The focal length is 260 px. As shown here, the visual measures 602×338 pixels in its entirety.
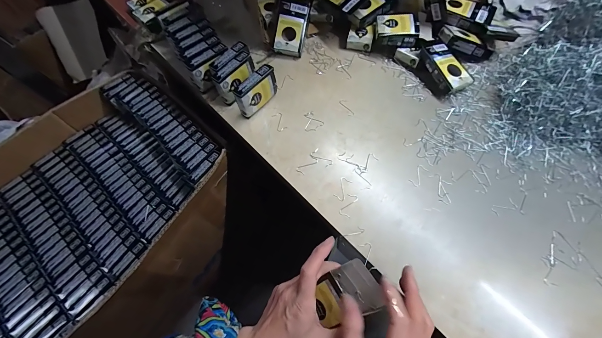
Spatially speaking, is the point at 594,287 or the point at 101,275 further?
the point at 101,275

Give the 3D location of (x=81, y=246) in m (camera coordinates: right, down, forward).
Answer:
(-0.394, 0.140, 0.462)

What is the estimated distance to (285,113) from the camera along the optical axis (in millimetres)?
436

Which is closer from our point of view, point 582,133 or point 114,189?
point 582,133

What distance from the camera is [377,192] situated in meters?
0.374

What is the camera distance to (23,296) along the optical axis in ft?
1.399

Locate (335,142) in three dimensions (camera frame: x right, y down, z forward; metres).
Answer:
(0.055, -0.042, 0.411)

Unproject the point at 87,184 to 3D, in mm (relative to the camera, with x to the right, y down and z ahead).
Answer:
(-439, 32, 529)

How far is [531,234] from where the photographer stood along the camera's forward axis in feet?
1.142

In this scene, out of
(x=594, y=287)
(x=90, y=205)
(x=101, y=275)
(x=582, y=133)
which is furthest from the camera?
(x=90, y=205)

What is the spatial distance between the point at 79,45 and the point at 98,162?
2.316 ft

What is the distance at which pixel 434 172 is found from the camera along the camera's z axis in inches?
15.16

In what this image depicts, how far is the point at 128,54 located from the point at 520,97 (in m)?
0.997

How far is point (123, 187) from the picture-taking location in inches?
20.38

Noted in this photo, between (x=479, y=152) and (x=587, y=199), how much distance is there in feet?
0.489

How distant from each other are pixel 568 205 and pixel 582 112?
0.132 metres

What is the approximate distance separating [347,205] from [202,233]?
1.029 feet

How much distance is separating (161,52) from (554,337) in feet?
2.395

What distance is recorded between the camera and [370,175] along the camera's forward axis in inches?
15.18

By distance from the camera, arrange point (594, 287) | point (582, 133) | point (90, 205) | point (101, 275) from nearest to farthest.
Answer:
point (594, 287) → point (582, 133) → point (101, 275) → point (90, 205)

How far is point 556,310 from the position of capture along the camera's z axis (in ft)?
1.016

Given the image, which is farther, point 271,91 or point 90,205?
point 90,205

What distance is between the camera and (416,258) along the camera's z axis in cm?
33.3
